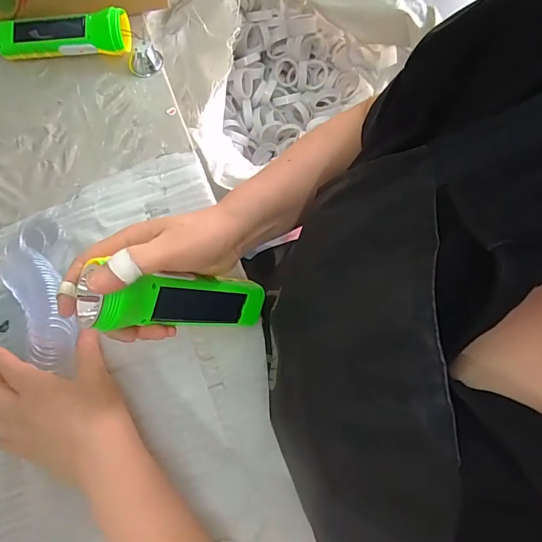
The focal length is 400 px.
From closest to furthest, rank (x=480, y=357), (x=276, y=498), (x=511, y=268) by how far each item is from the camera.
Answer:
(x=511, y=268) < (x=480, y=357) < (x=276, y=498)

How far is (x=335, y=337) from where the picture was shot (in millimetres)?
251

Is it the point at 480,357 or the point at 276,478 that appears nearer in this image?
the point at 480,357

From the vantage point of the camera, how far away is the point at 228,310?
35.2 centimetres

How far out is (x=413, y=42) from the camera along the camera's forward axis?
24.18 inches

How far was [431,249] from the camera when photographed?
21.4 centimetres

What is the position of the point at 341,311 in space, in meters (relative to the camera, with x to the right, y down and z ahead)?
(0.040, 0.023, 0.251)

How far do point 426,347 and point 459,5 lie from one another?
2252 mm

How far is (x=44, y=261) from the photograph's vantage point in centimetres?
37.4

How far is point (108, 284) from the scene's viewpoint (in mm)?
246

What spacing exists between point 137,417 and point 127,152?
0.908 feet

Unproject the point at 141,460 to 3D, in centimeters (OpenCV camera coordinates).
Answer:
(-9.7, 13.9, 29.8)

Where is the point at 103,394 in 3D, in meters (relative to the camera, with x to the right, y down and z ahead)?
(-0.135, 0.098, 0.316)

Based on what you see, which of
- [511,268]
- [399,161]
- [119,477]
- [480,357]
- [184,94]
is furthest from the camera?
[184,94]

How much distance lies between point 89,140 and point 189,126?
0.465 ft

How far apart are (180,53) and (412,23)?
331 millimetres

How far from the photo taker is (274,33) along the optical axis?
2.380ft

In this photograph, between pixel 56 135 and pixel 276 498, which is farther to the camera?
pixel 56 135

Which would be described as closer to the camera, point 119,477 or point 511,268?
point 511,268

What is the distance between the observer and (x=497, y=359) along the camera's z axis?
19.2 cm

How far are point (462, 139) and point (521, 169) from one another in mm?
35

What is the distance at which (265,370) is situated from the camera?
38.7cm

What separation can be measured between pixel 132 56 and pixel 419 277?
41.7 cm
